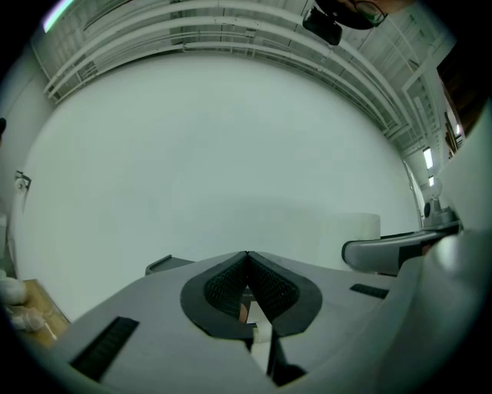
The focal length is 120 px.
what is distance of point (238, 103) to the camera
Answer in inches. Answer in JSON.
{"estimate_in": 14.3}
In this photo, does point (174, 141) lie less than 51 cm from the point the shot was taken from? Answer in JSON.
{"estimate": true}
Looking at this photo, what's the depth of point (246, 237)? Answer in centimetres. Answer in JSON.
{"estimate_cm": 23.2}
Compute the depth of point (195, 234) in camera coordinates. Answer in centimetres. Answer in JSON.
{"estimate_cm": 21.8}
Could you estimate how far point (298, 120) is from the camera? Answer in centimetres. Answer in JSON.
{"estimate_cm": 39.2}
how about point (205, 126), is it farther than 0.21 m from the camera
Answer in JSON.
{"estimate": true}
